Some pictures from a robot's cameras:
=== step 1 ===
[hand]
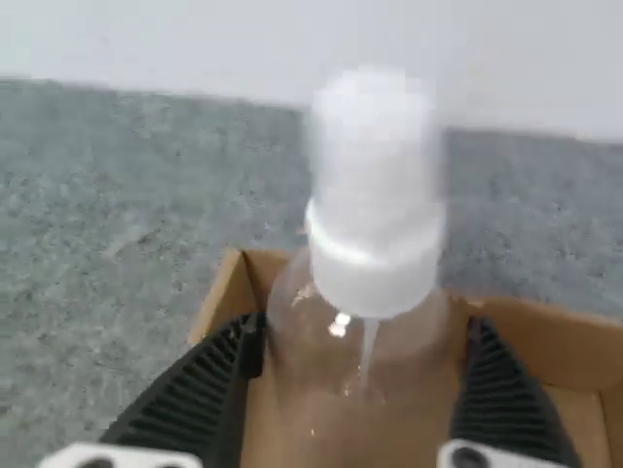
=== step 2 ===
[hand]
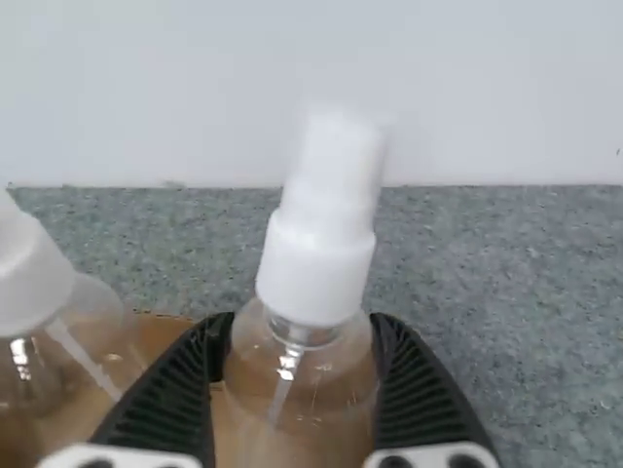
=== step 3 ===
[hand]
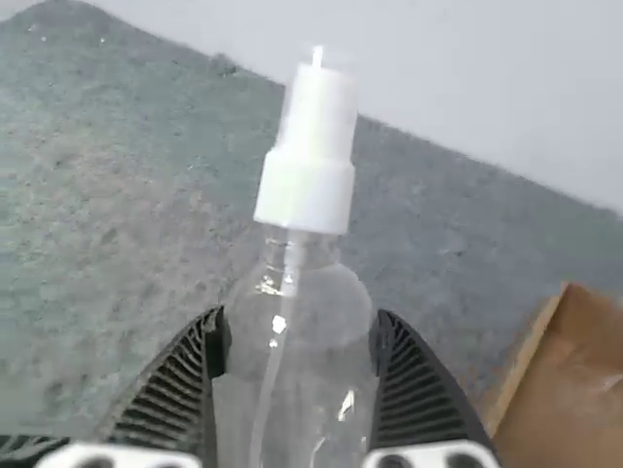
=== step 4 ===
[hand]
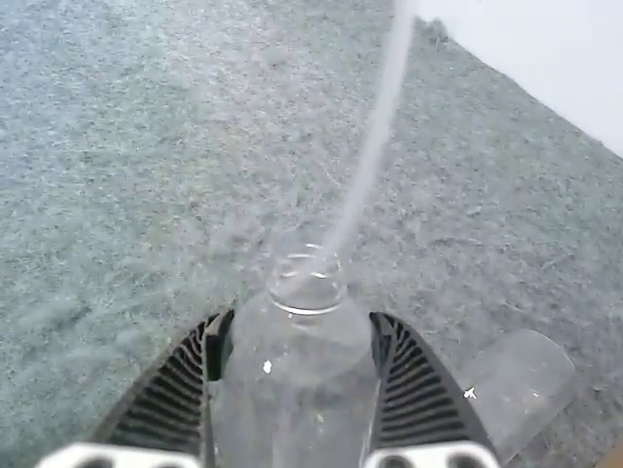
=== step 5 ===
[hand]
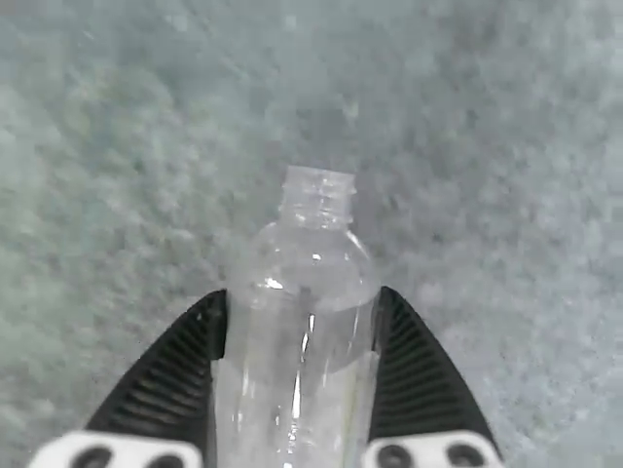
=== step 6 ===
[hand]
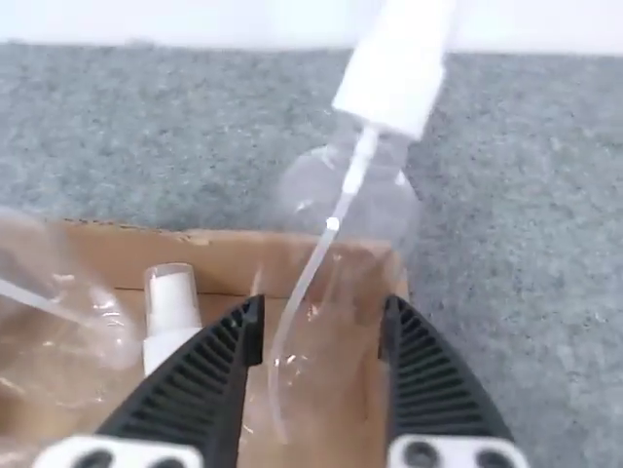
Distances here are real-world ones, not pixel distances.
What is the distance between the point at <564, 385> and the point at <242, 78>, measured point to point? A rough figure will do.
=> Straight line: 28 centimetres.
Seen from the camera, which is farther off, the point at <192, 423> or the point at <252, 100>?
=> That's the point at <252, 100>.
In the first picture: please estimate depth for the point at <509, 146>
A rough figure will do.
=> 30 centimetres from the camera.
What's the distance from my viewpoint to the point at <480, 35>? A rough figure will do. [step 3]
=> Roughly 44 centimetres from the viewpoint.
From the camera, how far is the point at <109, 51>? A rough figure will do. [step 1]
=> About 30 centimetres.
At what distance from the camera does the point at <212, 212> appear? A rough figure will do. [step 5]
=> It's 14 centimetres away.
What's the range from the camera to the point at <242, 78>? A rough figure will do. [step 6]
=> I'd estimate 33 centimetres.
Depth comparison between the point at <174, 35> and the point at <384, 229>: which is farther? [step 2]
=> It's the point at <384, 229>.
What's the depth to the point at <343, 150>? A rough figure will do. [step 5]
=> Roughly 14 centimetres.
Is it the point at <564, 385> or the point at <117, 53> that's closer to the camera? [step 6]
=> The point at <564, 385> is closer to the camera.
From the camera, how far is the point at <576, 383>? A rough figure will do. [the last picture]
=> Roughly 21 centimetres from the viewpoint.
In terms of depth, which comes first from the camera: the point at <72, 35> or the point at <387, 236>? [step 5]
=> Looks like the point at <72, 35>.
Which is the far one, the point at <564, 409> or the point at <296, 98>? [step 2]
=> Probably the point at <296, 98>.
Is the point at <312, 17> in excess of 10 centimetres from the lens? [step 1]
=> Yes
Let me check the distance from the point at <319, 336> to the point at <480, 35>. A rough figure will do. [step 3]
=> 42 centimetres or so.
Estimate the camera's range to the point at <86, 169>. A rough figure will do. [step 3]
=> It's roughly 42 centimetres from the lens.
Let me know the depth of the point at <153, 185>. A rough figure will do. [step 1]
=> Roughly 27 centimetres.
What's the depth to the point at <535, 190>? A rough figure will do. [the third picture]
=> About 48 centimetres from the camera.
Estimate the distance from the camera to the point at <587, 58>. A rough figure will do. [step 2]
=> The point at <587, 58> sits about 27 centimetres away.
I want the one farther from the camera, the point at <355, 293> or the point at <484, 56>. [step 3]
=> The point at <484, 56> is further away.
